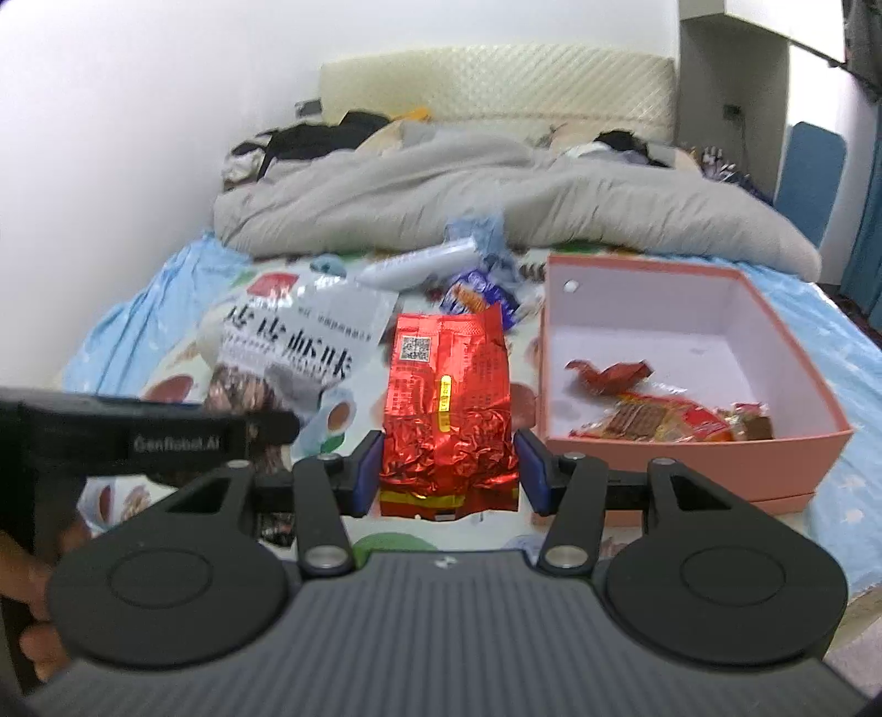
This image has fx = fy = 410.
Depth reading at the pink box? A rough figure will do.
I'd say 544 millimeters.

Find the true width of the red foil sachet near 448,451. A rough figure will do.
Something like 46 millimeters.

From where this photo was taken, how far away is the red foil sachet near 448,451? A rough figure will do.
Maybe 137 millimeters.

